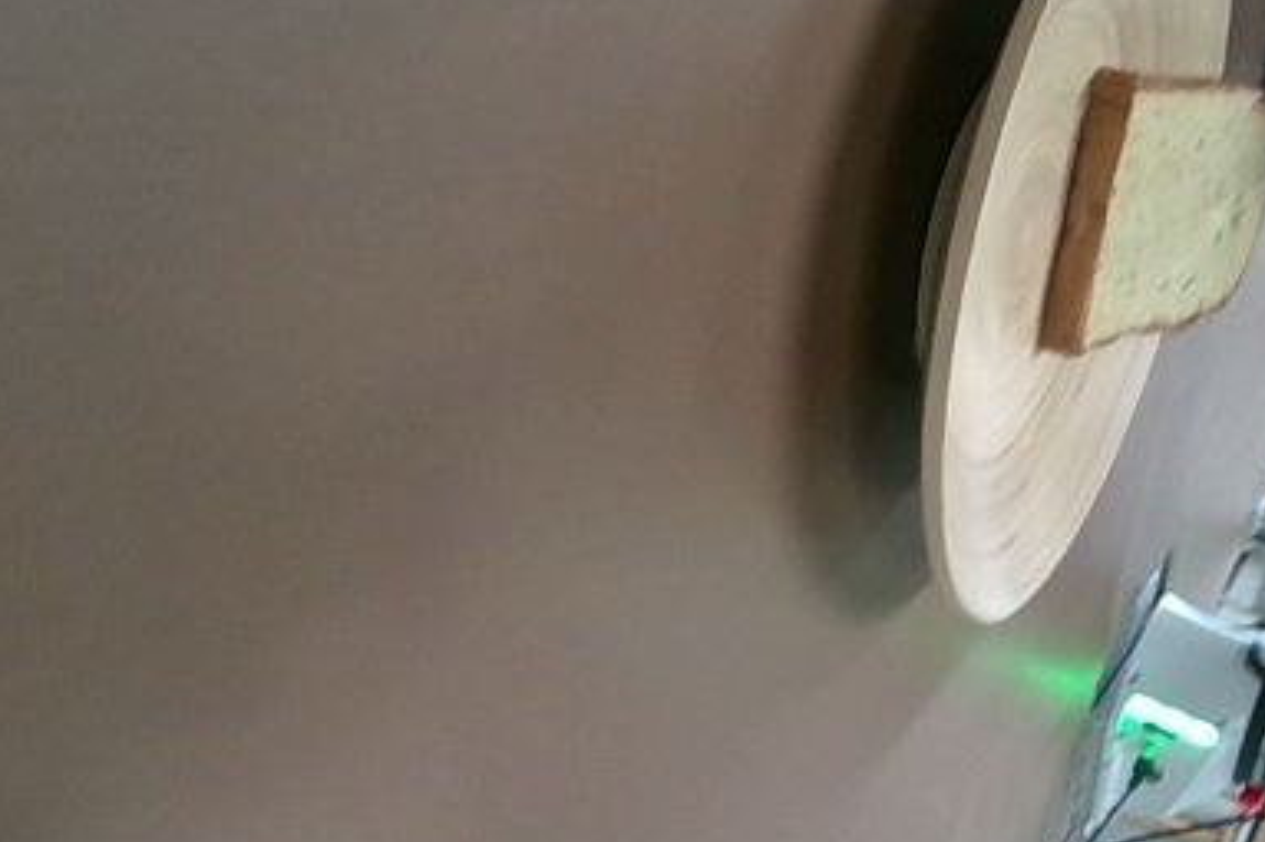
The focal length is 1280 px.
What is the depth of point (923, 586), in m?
0.567
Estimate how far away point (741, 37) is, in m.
0.313
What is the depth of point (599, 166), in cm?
28.1
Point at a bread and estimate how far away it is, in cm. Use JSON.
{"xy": [1180, 153], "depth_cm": 48.9}
